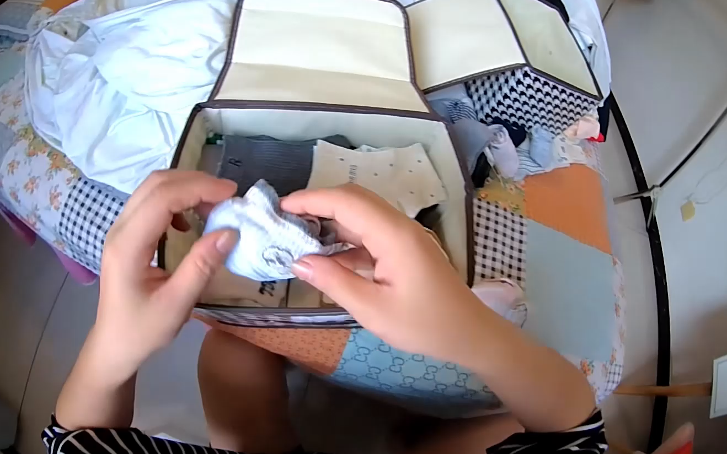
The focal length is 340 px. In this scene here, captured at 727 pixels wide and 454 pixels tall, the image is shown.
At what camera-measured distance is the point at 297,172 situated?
32.6 cm

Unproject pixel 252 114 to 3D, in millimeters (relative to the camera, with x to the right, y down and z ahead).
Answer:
(-110, -111, 312)

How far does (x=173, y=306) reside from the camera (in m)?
0.162

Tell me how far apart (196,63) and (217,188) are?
0.883 feet

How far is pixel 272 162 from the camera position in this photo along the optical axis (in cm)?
32.3

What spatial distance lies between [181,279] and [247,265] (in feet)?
0.132

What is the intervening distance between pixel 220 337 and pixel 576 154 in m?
0.731

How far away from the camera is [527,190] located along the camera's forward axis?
535mm

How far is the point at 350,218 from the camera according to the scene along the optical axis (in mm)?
182

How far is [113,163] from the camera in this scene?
1.171 feet

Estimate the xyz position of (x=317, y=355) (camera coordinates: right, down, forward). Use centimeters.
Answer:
(-5.2, 15.3, 37.9)

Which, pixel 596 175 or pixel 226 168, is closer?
pixel 226 168

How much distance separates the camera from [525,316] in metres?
0.369

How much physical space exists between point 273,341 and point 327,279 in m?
0.233

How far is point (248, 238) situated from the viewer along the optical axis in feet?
0.601

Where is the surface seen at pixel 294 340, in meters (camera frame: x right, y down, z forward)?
(-0.078, 0.135, 0.376)

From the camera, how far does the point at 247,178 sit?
300 millimetres

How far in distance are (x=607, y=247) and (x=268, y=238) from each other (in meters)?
0.616

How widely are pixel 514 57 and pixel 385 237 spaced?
0.407 metres
